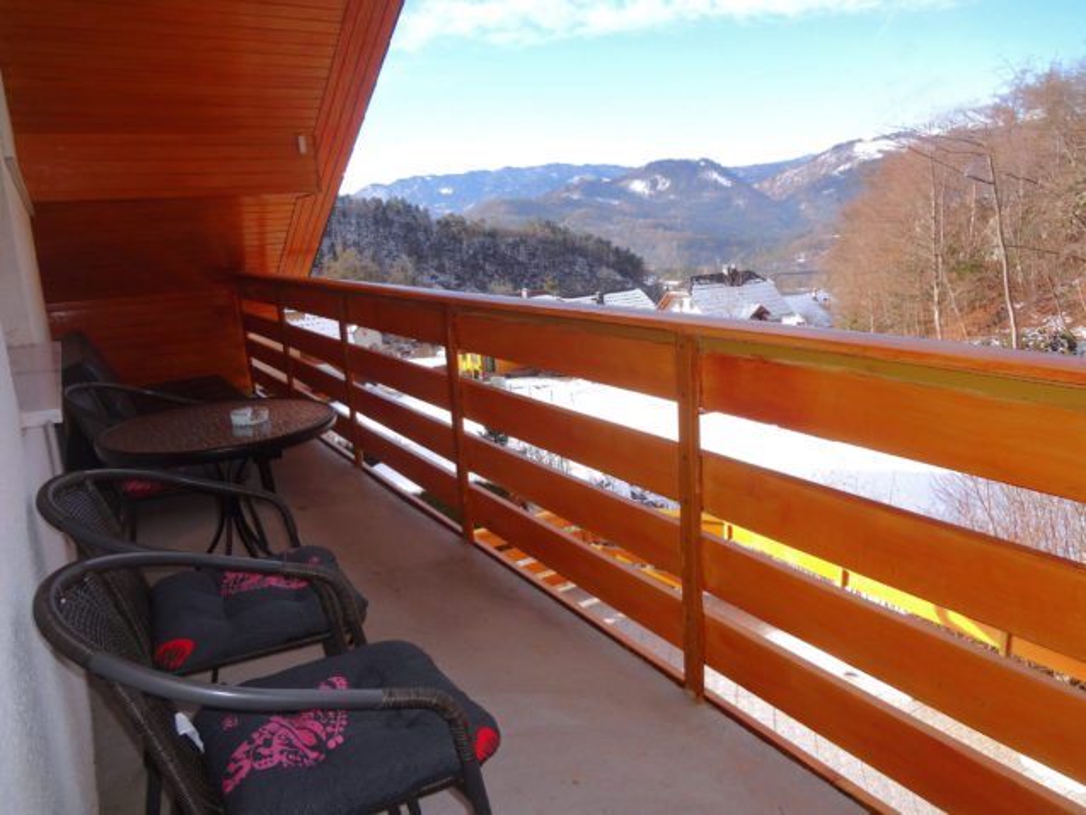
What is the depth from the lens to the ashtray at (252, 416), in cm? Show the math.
Edges: (230, 417), (269, 415)
True span across the view ≈ 12.8 cm
Apparent span = √((269 - 230)² + (417 - 415)²) = 39 px
Focal length ≈ 770 px
Depth = focal length · true span / apparent span = 770 · 12.8 / 39 = 252.7 cm
